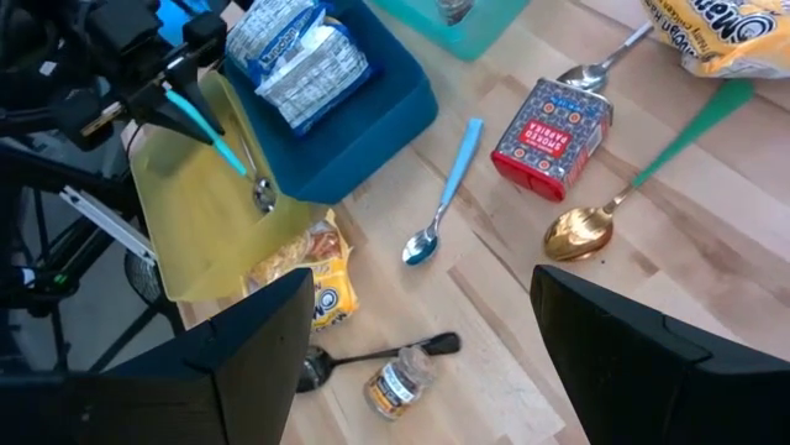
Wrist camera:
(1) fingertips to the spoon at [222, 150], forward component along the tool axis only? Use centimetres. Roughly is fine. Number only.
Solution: 33
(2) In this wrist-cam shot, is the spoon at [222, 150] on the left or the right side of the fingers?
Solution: left
